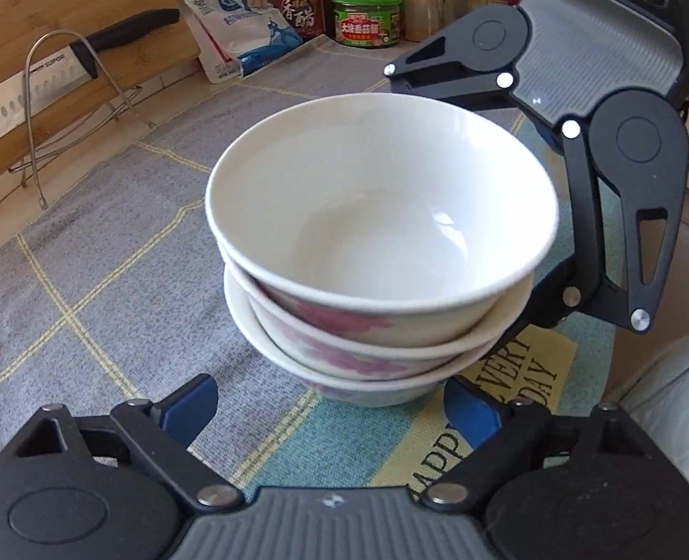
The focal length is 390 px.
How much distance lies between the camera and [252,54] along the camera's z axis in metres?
0.424

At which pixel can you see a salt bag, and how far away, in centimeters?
(237, 27), 40.9 centimeters

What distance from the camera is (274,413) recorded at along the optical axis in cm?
15.9

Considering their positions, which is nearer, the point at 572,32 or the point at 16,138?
the point at 572,32

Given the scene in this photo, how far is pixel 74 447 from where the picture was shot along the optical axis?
0.214ft

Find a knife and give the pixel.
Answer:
[10,116]

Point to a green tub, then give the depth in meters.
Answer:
(366, 19), 0.453 meters

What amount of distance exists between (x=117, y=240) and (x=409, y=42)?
500 millimetres

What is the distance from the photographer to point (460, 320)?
0.093 metres

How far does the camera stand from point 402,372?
10.6 cm

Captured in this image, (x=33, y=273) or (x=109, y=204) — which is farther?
(x=109, y=204)

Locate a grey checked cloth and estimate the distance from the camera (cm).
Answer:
(100, 259), 22.9 cm

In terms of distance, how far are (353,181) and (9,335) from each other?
237mm

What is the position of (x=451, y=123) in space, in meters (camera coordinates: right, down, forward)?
(0.042, -0.062, 0.143)

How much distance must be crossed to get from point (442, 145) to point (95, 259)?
22.8 cm

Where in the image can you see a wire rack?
[69,106]

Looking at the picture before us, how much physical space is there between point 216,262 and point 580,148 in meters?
0.193

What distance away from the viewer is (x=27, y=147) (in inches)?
10.16

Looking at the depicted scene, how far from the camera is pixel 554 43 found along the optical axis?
0.124 meters

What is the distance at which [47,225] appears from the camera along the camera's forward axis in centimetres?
25.4

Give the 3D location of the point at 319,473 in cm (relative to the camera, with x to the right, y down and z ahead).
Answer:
(-0.9, 7.6, 14.1)

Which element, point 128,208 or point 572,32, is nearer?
point 572,32
